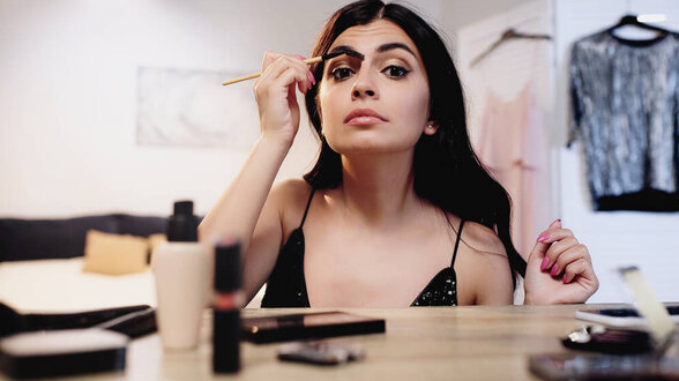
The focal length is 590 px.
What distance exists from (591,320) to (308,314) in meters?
0.38

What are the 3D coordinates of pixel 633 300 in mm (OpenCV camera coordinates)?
(294, 110, 589)

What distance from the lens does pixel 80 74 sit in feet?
12.9

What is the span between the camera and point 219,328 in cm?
46

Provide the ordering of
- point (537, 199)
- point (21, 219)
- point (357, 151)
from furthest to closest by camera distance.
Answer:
1. point (21, 219)
2. point (537, 199)
3. point (357, 151)

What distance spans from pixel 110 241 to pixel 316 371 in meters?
3.24

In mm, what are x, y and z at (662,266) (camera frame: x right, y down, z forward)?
(1554, 364, 2831)

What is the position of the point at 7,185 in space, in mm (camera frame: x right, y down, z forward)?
(-2160, -34, 3806)

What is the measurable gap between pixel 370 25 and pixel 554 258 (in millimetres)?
595

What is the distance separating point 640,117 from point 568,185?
0.46 meters

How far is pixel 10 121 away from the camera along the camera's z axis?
3827 mm

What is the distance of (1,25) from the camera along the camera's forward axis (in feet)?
12.6

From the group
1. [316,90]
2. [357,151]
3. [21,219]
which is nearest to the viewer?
[357,151]

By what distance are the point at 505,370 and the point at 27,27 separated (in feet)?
13.8

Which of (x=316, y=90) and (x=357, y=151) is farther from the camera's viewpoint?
(x=316, y=90)

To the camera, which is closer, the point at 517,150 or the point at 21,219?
the point at 517,150

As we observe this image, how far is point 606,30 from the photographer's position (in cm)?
288

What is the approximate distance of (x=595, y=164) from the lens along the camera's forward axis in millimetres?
2864

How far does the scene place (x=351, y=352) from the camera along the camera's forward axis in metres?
0.52

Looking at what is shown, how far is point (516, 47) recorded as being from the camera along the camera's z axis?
3.30m

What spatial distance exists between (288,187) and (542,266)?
57cm

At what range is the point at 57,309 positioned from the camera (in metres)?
2.66

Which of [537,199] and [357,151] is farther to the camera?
[537,199]
